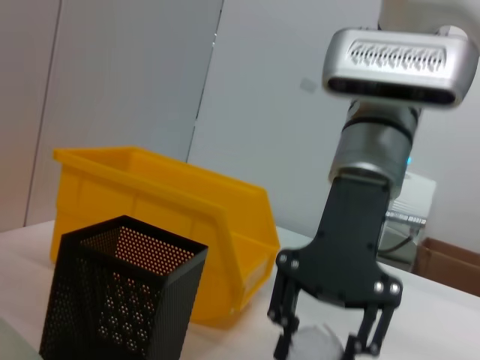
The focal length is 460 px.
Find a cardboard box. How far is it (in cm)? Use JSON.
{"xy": [450, 265], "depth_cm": 201.6}
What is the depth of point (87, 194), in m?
0.446
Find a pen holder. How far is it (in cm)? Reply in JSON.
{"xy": [121, 293], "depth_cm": 26.9}
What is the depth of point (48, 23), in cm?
50.1
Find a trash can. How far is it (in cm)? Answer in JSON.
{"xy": [166, 203], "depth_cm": 41.7}
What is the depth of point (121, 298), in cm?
26.9
